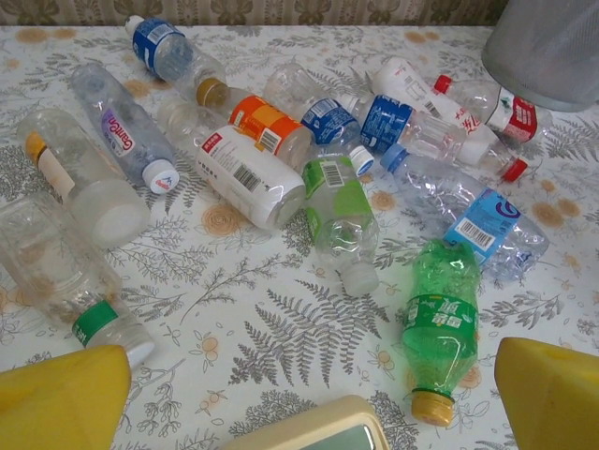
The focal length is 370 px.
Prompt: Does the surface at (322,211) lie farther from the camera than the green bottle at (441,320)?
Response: yes

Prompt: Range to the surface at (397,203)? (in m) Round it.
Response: About 0.44 m from the camera.

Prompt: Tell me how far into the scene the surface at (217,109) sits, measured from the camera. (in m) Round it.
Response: Its depth is about 0.43 m.

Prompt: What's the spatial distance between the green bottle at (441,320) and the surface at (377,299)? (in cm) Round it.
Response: 8 cm

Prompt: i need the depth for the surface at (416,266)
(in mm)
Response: 349 mm, roughly.

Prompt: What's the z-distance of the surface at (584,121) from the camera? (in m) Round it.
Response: Depth: 0.60 m.

